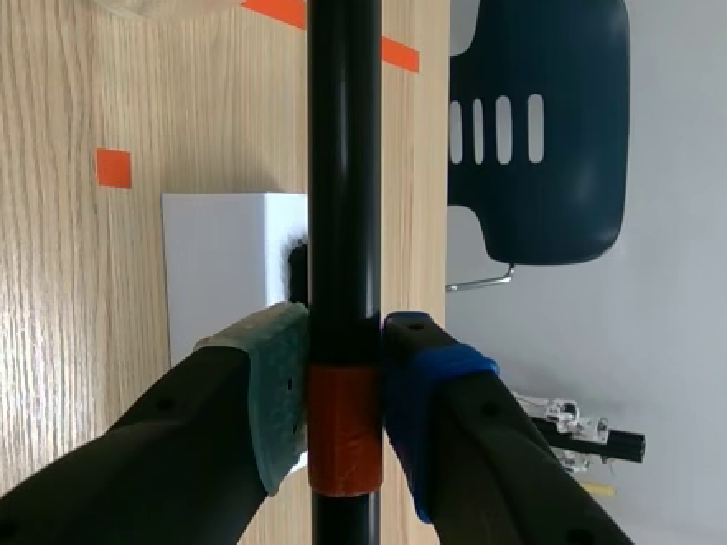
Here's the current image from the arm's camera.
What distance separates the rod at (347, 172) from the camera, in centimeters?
11.7 cm
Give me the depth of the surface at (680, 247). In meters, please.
1.633 m
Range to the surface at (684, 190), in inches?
61.4 in
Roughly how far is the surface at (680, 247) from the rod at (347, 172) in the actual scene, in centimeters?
172.8 cm
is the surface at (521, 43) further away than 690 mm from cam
yes
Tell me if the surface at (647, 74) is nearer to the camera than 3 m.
yes
